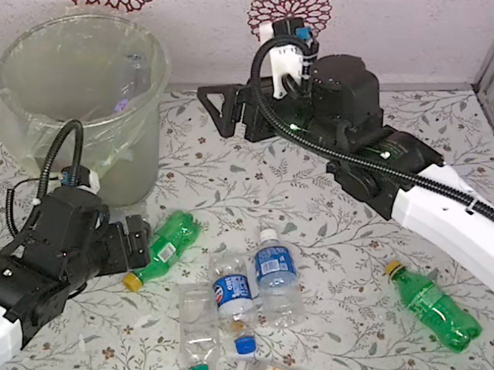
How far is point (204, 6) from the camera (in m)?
1.134
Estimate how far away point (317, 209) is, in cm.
104.3
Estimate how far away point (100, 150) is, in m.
0.827
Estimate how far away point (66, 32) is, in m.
0.960
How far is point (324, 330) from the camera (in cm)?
89.7
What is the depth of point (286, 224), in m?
1.020
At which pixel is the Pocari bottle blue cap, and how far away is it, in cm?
(231, 284), 88.0 cm
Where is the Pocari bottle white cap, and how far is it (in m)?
(277, 298), 0.934 m
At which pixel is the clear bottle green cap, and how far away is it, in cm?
(200, 298), 88.2 cm
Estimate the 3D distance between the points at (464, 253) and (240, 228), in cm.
52.7
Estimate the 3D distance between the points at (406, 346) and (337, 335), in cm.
10.8
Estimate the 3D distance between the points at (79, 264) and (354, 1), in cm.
77.6
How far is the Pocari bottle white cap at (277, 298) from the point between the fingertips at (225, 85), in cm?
39.1
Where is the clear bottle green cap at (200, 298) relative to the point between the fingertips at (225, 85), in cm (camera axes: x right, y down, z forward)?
-3.2, 32.0, 12.6
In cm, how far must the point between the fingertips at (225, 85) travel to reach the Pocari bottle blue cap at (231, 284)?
32.4
